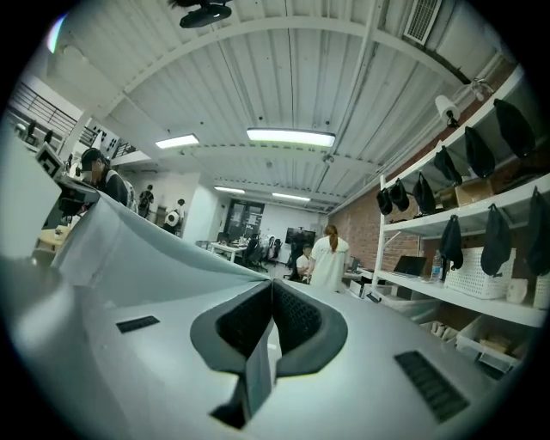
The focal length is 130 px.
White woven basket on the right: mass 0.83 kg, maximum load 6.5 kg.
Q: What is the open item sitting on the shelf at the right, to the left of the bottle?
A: A laptop
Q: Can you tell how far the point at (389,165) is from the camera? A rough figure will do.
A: 155 cm.
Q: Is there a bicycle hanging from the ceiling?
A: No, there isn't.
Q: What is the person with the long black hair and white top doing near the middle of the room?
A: The person in the white top has reddish-brown hair, not black, and is standing with their back to the camera.
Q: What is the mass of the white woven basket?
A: 0.83 kg
